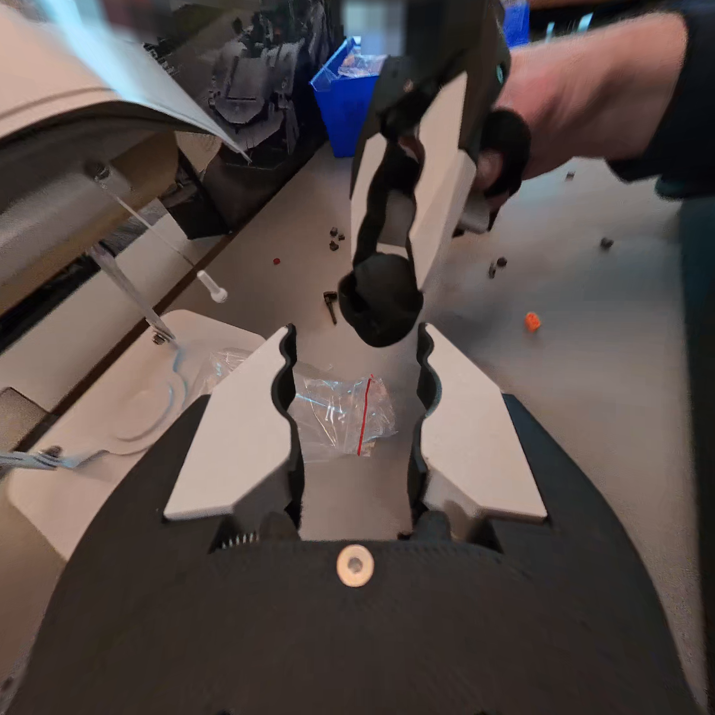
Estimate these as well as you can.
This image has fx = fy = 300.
### the camera and the spot at pixel (x=92, y=202) less than 11in apart? (yes/no)
yes

### What distance is the spot at pixel (x=542, y=177) from the camera at? Report lengths in inches.
14.9in

### Depth reading at the spot at pixel (x=253, y=98)? Report lengths in inches.
15.7in

### i need the depth for the spot at pixel (x=175, y=415)
Report lengths in inches.
10.7in

### Depth estimate for the spot at pixel (x=671, y=560), please. Report lengths in inches.
6.6in

### how far away is the spot at pixel (x=253, y=98) from the spot at pixel (x=441, y=320)
Report lengths in inches.
15.5in

### Estimate how far the spot at pixel (x=175, y=415) lies from the spot at pixel (x=475, y=307) in the physical scene. Report lengths in inches.
11.7in

